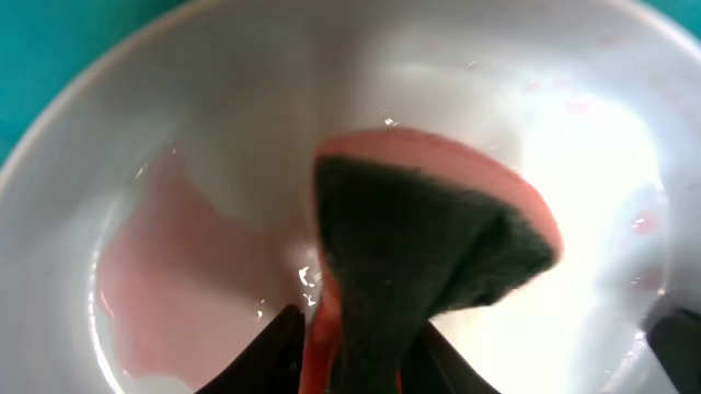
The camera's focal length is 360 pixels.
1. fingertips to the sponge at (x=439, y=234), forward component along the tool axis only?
0.3 in.
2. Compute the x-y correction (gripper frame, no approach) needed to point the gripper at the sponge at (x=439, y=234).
Move 0.9 in right and 0.9 in up.
